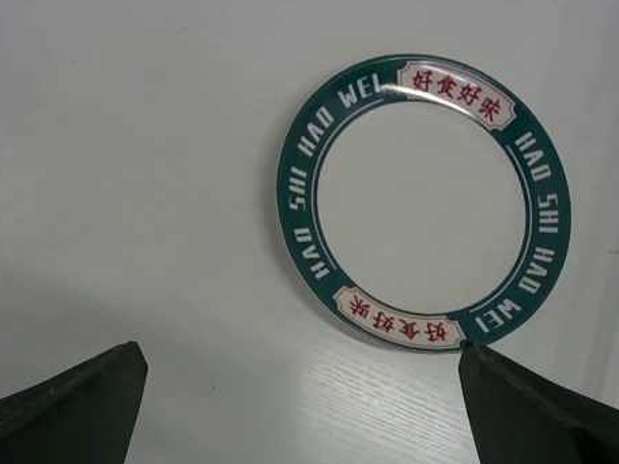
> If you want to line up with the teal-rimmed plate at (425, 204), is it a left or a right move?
right
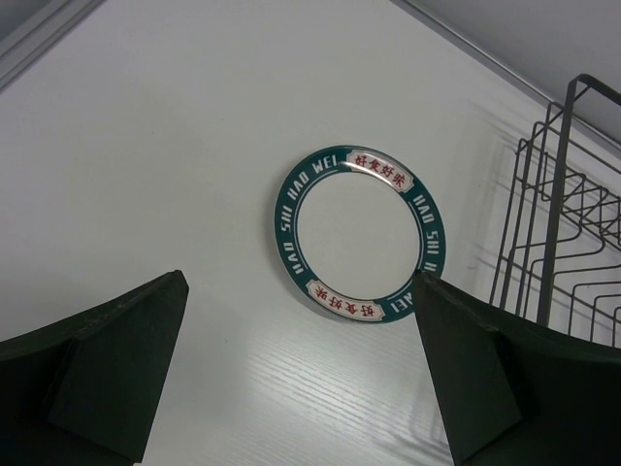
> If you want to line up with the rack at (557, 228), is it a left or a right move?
right
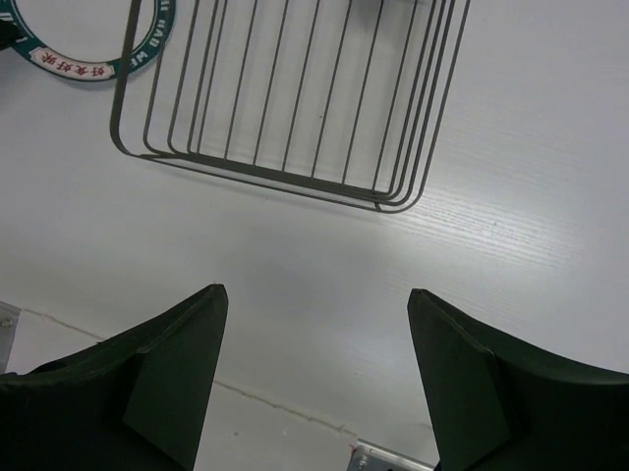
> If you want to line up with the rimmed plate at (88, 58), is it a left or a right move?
left
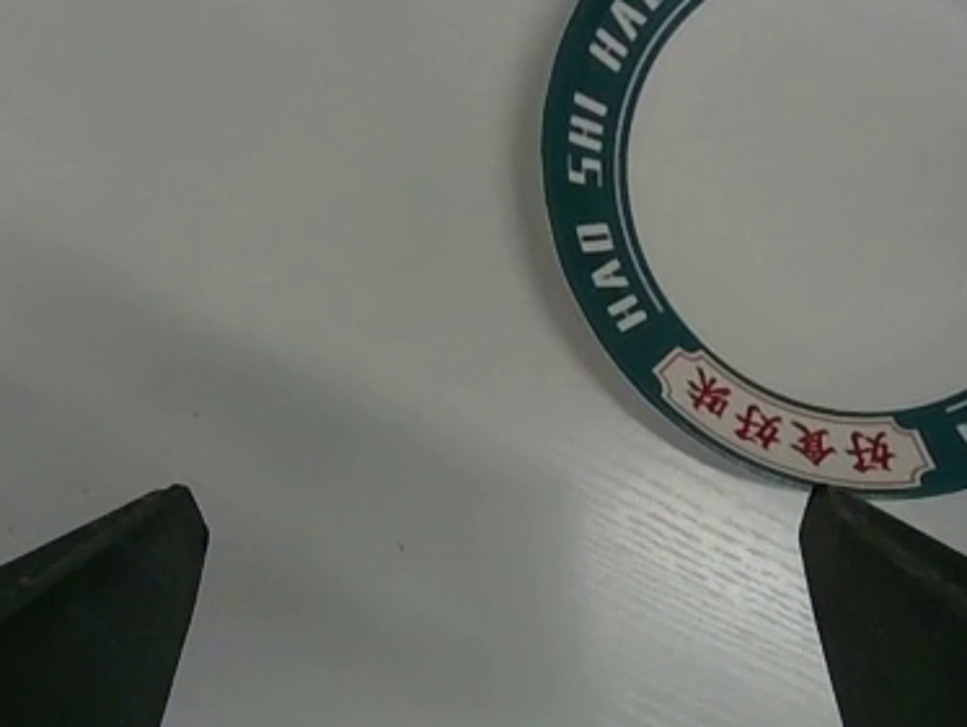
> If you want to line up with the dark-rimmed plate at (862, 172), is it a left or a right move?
right
